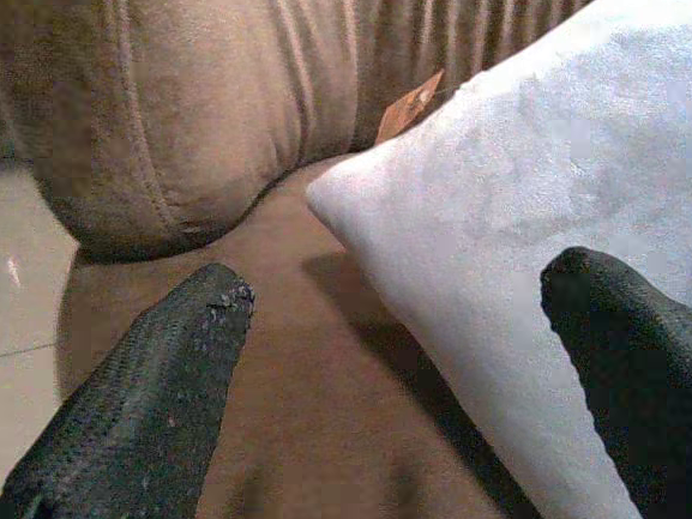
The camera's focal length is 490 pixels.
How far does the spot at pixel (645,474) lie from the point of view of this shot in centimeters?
7.3 cm
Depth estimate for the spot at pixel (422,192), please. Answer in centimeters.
22.9 cm
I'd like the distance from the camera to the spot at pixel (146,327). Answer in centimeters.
7.6 cm
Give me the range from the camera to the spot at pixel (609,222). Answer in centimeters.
17.3 cm
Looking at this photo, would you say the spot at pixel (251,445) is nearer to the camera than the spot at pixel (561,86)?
no
